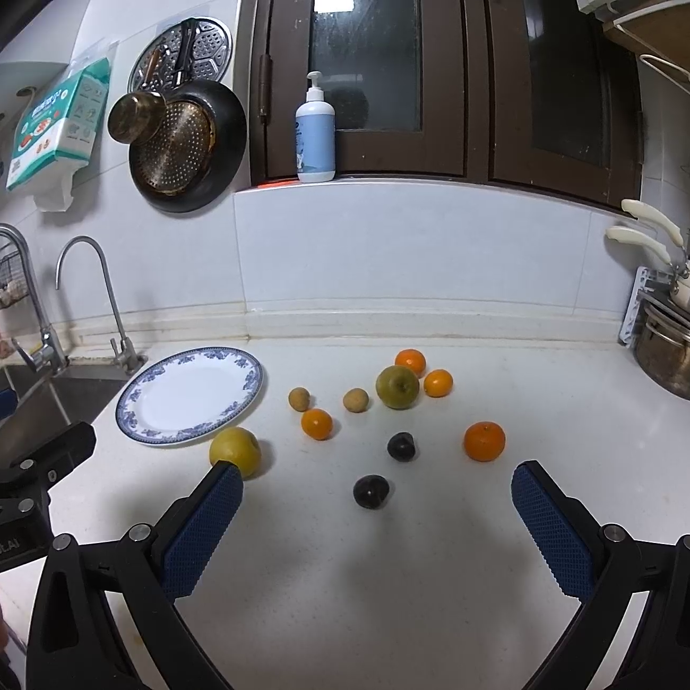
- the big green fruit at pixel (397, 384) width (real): 4.8 centimeters
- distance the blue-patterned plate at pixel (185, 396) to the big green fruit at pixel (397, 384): 28.0 centimeters
